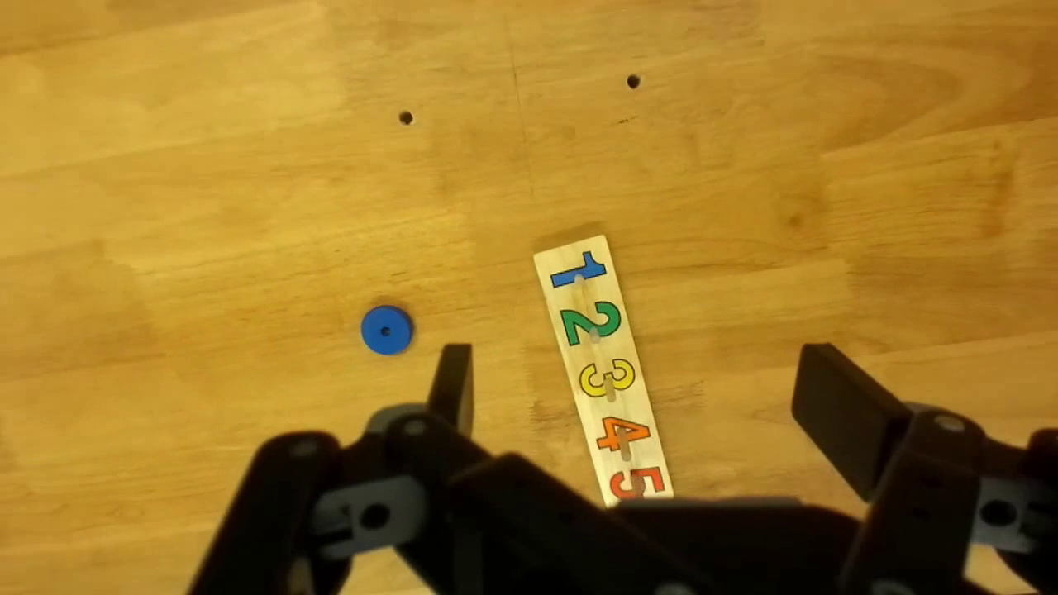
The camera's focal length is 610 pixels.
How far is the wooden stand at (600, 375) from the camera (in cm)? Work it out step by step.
Physical size ≈ 5.4 cm
Edge pixels: (570, 384), (641, 364)
Size in pixels = sqrt((641 - 570)^2 + (384 - 364)^2) = 74 px
Distance from the camera = focal length * physical size / size in pixels = 610 * 5.4 / 74 = 44.5 cm
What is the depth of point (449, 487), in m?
0.094
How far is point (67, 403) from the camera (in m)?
0.483
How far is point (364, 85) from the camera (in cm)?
41.6
